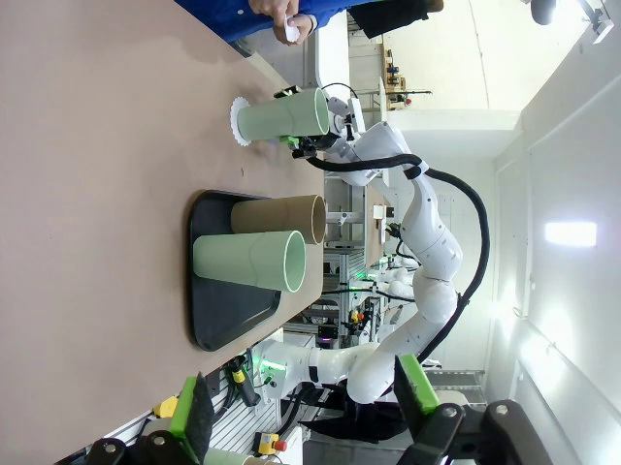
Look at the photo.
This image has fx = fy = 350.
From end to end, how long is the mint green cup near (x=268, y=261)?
Looks like 0.163 m.

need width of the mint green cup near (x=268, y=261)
My estimate is 0.067 m.

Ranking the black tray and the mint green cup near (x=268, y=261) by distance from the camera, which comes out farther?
The black tray is further away.

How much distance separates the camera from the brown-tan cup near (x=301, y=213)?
Somewhere near 0.558 m.

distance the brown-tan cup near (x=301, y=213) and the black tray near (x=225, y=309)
roughly 0.221 m

